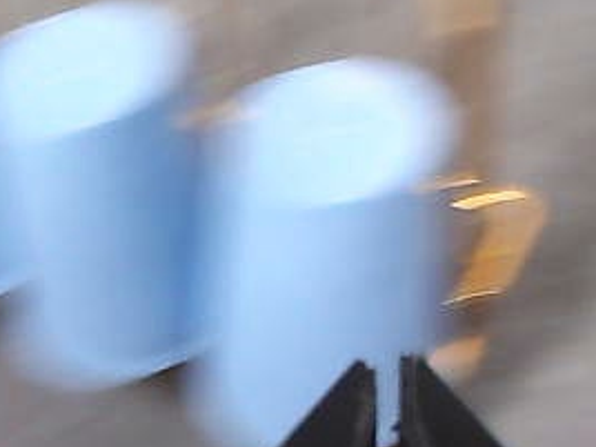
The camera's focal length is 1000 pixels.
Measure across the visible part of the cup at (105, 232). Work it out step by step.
Actual size ≈ 12.7 cm
Edge pixels: (65, 12), (132, 380)
Size in the image = √((132 − 65)² + (380 − 12)²) = 374 px
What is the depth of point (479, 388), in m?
0.376
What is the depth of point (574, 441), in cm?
35.7
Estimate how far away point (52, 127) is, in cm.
28.7
